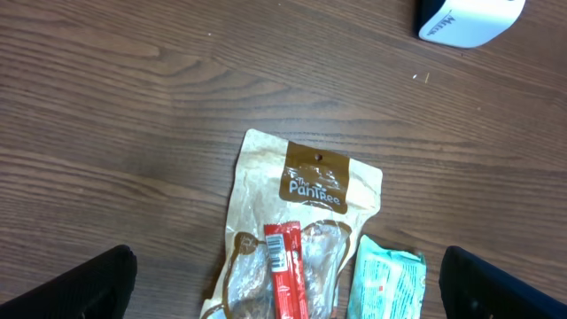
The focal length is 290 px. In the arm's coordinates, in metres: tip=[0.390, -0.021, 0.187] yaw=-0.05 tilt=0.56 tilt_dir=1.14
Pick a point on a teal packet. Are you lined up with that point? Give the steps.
Teal packet: at (391, 270)
Spot straight below the gripper: (239, 208)
Offset right in the picture ~ 0.029 m
Offset up in the picture ~ 0.000 m
Picture right, in the arm's axes = (cos(yaw), sin(yaw)) = (cos(-0.05), sin(-0.05)) = (0.999, -0.050)
Picture up, in the arm's axes = (-sin(yaw), cos(yaw)) = (0.050, 0.999)
Move = offset right * picture right + offset up * picture up = 0.029 * (0.999, -0.050) + 0.000 * (0.050, 0.999) = (0.029, -0.001) m
Goal = tip + move = (0.390, -0.021) + (0.029, -0.001) = (0.419, -0.022) m
Distance to move = sqrt(0.029**2 + (-0.001)**2) = 0.029 m
Lined up (within 0.02 m)? 0.029 >= 0.02, so no
